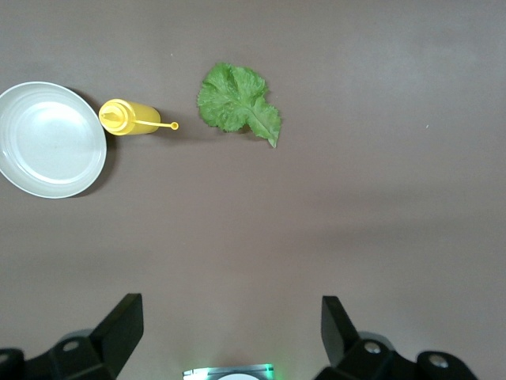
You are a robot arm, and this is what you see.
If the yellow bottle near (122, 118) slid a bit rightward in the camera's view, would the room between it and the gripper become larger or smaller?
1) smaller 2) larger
1
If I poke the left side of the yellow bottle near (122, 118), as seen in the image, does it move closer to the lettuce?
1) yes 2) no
1
